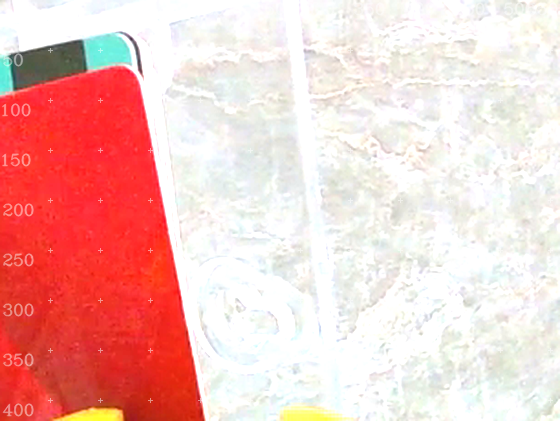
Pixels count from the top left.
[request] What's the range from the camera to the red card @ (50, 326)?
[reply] About 91 millimetres.
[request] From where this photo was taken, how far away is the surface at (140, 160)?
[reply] About 83 millimetres.
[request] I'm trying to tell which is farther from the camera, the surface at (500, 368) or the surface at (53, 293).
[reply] The surface at (500, 368).
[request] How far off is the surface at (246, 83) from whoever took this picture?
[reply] About 223 millimetres.
